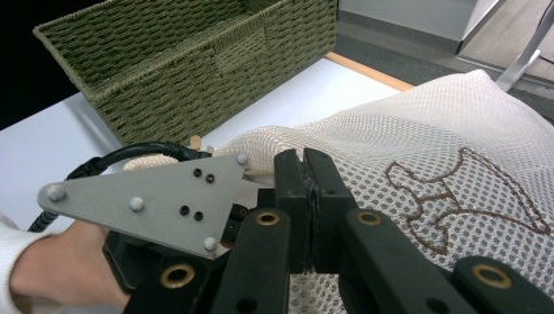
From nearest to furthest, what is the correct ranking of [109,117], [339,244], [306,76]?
[339,244]
[109,117]
[306,76]

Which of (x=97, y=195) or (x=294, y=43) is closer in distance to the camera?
(x=97, y=195)

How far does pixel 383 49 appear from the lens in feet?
5.178

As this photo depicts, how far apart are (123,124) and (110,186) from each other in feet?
0.735

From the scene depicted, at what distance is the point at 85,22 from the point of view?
0.444 meters

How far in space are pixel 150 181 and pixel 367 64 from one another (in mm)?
1561

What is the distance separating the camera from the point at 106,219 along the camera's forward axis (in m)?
0.115

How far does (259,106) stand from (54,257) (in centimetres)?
30.5

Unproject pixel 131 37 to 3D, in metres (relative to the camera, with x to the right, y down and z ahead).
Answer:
(-0.255, -0.210, 0.497)

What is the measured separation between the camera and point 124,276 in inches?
6.05

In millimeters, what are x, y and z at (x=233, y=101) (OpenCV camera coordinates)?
(-61, -78, 401)

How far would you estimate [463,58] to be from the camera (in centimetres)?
145.8

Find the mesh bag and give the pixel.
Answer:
(425, 131)

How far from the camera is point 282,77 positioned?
445 millimetres

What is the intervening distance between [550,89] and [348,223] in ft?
5.578

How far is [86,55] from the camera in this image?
465 millimetres

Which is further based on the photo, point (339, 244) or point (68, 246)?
point (68, 246)

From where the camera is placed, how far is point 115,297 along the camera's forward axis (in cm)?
17.3
